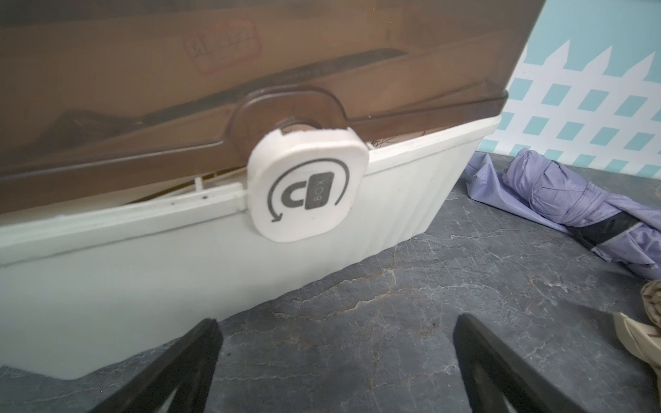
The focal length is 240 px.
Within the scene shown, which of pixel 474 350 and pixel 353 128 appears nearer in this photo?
pixel 474 350

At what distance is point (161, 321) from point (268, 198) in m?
0.115

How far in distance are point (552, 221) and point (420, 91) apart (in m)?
0.294

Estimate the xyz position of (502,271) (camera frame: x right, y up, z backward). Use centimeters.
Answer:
(17.2, -6.1, -23.5)

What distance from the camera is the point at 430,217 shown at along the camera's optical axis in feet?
0.745

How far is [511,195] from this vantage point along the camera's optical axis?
0.307 meters

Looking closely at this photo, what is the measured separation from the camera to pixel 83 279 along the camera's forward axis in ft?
0.301

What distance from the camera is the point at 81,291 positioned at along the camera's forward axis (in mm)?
96

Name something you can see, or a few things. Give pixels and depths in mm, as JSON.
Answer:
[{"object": "box latch", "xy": [308, 185], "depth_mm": 88}]

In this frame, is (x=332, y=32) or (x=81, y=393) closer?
(x=332, y=32)

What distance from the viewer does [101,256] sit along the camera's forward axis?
0.287 ft

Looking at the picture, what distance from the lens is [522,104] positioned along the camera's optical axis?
382mm

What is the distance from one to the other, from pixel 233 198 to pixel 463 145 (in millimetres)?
145

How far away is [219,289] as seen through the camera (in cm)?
14.1

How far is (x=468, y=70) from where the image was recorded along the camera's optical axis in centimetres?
11.7

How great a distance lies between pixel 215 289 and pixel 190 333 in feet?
0.193

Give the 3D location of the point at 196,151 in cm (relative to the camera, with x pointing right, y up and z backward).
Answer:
(-4.8, 1.9, -8.5)

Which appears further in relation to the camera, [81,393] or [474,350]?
[81,393]
